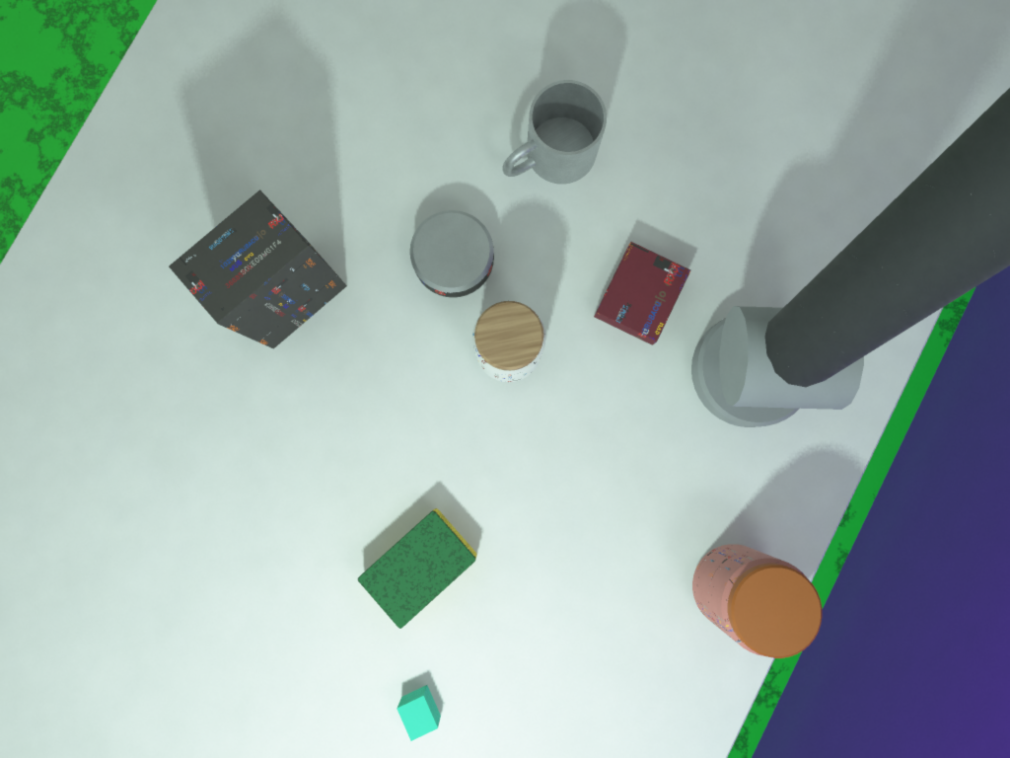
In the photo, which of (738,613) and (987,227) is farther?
(738,613)

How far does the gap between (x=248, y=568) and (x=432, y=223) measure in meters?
0.397

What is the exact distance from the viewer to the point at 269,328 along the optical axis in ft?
2.501

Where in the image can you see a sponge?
(417, 568)

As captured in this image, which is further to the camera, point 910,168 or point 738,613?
point 910,168

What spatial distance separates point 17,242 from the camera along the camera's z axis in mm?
834

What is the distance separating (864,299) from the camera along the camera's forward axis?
49.8 cm

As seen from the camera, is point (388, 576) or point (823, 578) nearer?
point (388, 576)

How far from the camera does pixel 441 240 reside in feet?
2.621

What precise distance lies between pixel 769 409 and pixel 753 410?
0.055 ft

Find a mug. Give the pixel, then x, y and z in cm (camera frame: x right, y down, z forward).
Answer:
(564, 129), at (6.3, -26.5, 84.2)

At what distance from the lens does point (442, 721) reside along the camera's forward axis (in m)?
0.790

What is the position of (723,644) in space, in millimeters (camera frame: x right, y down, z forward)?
(220, 267, 797)

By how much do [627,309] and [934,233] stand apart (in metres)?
0.400

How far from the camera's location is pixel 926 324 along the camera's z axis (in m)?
0.827

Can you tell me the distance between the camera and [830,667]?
4.617 feet

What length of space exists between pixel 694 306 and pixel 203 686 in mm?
631

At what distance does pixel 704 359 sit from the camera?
2.586 ft

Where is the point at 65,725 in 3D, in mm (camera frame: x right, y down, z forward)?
(-438, 345, 789)
